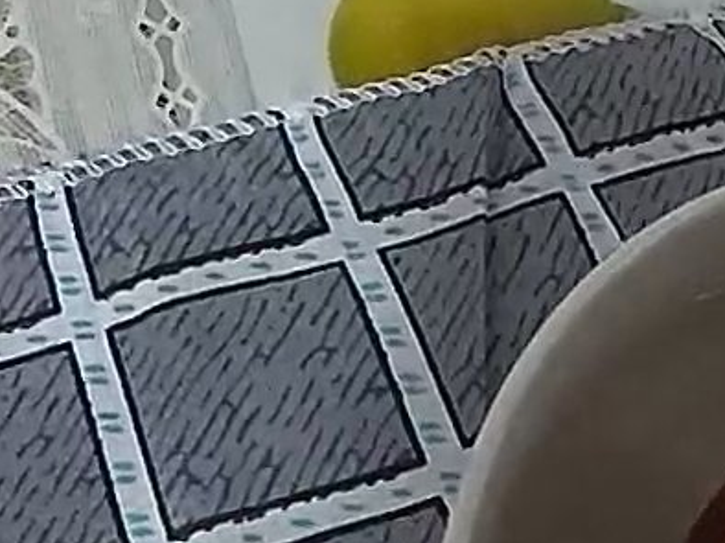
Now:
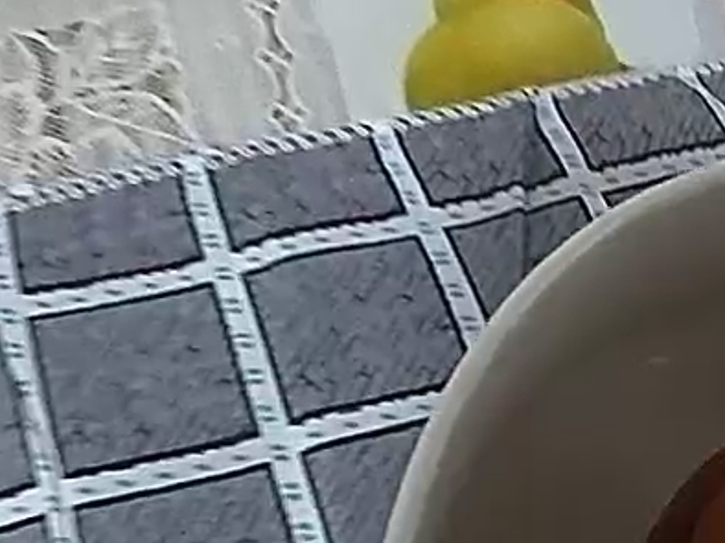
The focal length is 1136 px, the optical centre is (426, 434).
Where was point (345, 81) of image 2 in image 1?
[249, 51]
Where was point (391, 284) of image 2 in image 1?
[306, 333]
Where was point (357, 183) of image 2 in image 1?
[263, 193]
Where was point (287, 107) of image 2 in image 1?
[176, 91]
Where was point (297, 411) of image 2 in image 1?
[179, 520]
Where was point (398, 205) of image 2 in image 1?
[318, 220]
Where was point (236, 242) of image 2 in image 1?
[100, 285]
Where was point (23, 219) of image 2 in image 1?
out of view
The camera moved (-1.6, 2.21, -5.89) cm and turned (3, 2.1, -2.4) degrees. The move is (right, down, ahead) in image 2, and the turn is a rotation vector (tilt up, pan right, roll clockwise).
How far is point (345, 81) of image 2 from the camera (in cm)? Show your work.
In image 1: (249, 51)
Lens distortion: too large to triangulate
Depth by eye ≈ 24.4 cm
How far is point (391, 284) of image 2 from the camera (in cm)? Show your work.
In image 1: (306, 333)
Lens distortion: small
With the camera's turn undone = (306, 333) rotated by (-3, -2.1, 2.4) degrees = (267, 387)
Parallax in x = 267 − 391 = -124 px
Pixels from centre = 267 − 426 = -159 px
Depth = (focal length × move right − pixels from centre × move ahead) / parallax = (1136 × (-1.6) − (-159) × (-5.89)) / (-124) = (-1817.6 − 936.51) / (-124) = -2754.11 / (-124) = 22.2 cm
